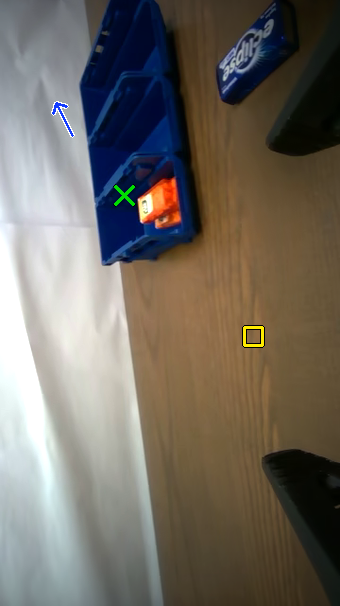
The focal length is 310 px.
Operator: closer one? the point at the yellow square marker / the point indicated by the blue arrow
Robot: the point at the yellow square marker
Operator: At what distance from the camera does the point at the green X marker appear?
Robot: about 17.4 in
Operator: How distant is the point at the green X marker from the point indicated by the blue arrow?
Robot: about 12.3 in
